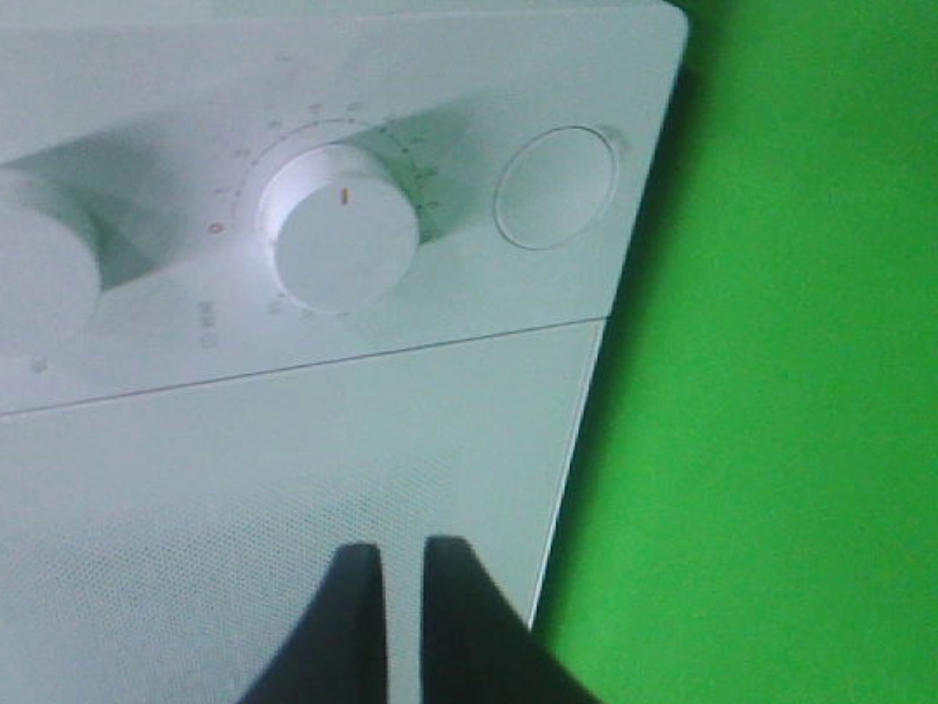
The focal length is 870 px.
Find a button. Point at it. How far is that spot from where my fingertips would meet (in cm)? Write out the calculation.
Where the fingertips would meet: at (383, 602), depth ≈ 12.0 cm
Button: at (554, 188), depth ≈ 22.4 cm
Ahead = object depth - fingertip depth = 22.4 - 12.0 = 10.4 cm
Right of the fingertips ≈ 4.4 cm
Down from the fingertips ≈ -8.0 cm
Straight-line distance = √(ahead² + right² + down²) = √(10.4² + 4.4² + (-8.0)²) = 13.8 cm
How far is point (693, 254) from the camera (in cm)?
23.7
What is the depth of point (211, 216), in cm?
20.2
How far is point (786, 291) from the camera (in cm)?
20.6
